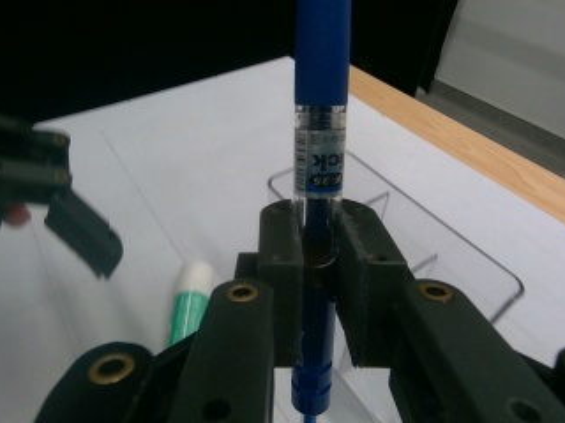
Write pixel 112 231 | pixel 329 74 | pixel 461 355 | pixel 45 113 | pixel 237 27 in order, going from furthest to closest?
pixel 237 27
pixel 45 113
pixel 112 231
pixel 329 74
pixel 461 355

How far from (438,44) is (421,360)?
2033 millimetres

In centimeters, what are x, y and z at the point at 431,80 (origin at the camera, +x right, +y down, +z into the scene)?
(74.2, -65.5, 190.7)

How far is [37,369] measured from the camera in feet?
0.785

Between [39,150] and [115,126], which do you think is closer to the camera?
[39,150]

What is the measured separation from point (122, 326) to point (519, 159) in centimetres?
45.4

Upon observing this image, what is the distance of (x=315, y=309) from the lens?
9.7cm

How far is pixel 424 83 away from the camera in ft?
6.296

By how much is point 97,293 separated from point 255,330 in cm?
26.0

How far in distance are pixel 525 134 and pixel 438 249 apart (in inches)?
68.12

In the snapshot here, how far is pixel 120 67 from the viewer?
1.925 ft

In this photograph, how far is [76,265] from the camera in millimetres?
298

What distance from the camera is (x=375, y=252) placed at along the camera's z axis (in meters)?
0.078

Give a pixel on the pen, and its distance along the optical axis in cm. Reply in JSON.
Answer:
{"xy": [322, 133], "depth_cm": 8.8}

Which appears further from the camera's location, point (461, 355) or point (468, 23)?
point (468, 23)

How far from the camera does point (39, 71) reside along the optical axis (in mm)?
515

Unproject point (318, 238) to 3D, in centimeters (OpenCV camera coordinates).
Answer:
(0.9, 0.7, 9.6)

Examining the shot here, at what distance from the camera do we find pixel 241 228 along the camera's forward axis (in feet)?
1.088
